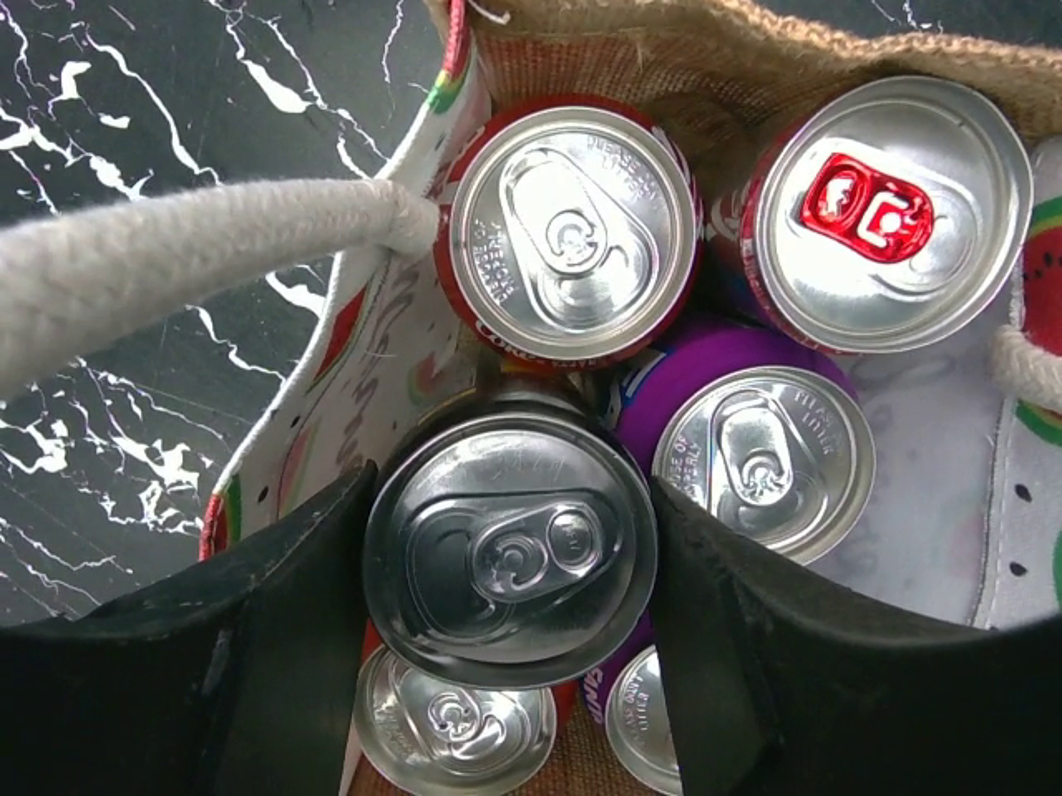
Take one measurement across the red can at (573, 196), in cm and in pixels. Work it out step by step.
Physical size ≈ 5.9 cm
Edge pixels: (552, 369), (586, 99)
Apparent size = √((586 − 552)² + (369 − 99)²) = 272 px
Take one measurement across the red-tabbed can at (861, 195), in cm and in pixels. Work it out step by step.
Physical size ≈ 4.9 cm
Edge pixels: (811, 118), (951, 332)
Apparent size = √((951 − 811)² + (332 − 118)²) = 256 px
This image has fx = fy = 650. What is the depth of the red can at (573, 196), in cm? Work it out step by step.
Depth = focal length × physical size / apparent size = 650 × 5.9 / 272 = 14.1 cm
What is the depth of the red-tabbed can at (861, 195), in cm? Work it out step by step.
Depth = focal length × physical size / apparent size = 650 × 4.9 / 256 = 12.4 cm
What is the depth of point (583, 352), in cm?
14.7
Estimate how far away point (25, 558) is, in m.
0.29
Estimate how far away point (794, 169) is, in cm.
12.0
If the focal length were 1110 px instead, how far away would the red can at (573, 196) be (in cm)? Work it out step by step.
Depth = focal length × physical size / apparent size = 1110 × 5.9 / 272 = 24.1 cm
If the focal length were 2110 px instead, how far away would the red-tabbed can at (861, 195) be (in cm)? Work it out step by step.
Depth = focal length × physical size / apparent size = 2110 × 4.9 / 256 = 40.4 cm
